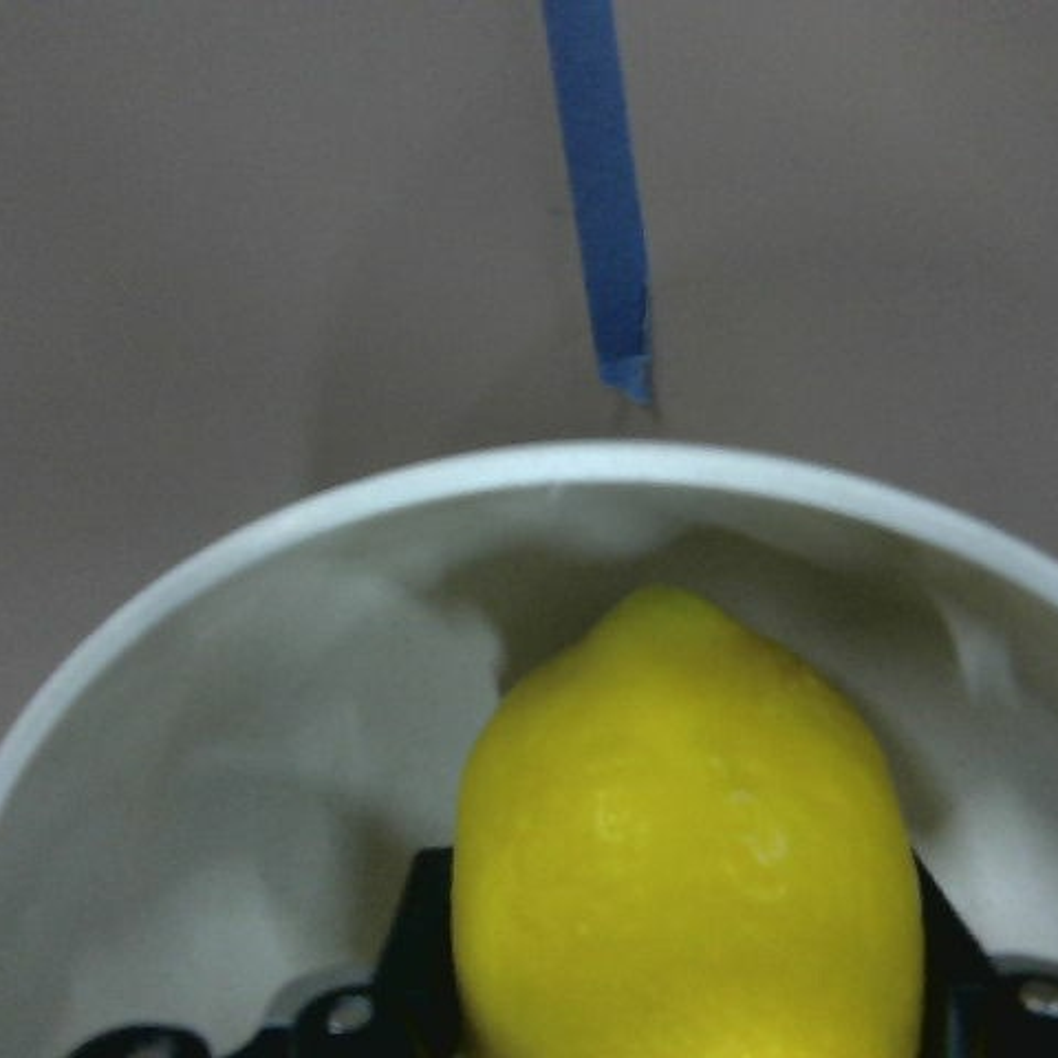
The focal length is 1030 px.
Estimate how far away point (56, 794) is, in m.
0.143
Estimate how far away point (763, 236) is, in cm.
15.3
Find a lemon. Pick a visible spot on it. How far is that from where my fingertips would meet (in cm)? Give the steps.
Where the fingertips would meet: pixel (661, 898), depth ≈ 16.0 cm
Lemon: pixel (686, 882), depth ≈ 11.2 cm
Forward = object depth - fingertip depth = 11.2 - 16.0 = -4.8 cm
Right of the fingertips ≈ -0.1 cm
Down from the fingertips ≈ -1.9 cm
Distance = √(forward² + right² + down²) = √((-4.8)² + (-0.1)² + (-1.9)²) = 5.2 cm
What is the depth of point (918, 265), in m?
0.152
